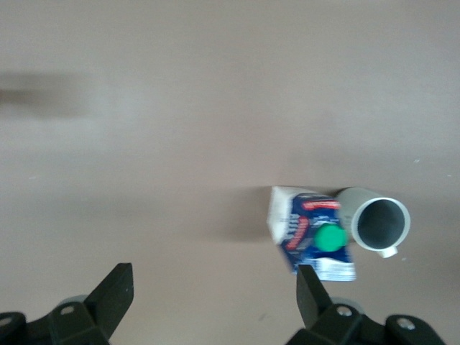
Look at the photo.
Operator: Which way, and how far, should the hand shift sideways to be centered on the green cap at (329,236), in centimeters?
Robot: right by 12 centimeters
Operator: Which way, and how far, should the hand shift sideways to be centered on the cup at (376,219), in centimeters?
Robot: right by 26 centimeters
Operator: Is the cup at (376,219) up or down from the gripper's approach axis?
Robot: down
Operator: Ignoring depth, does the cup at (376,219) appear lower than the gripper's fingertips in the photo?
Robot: no
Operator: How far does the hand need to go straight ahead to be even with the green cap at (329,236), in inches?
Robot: around 6 inches
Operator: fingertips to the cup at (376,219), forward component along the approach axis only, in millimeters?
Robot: around 312 millimeters
